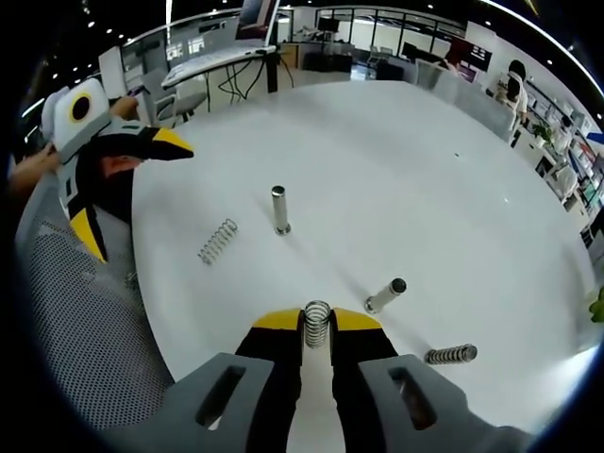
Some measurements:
Tell me the distance between the spot at pixel [175, 112] and the spot at pixel [188, 198]. Report lengths in millimeters. Digits only. 1869
What's the depth to the spot at pixel [381, 83] (millimeters)? Digits only. 690
Estimate the camera's range to the spot at pixel [377, 159]. Report lengths in millimeters. Digits only. 298
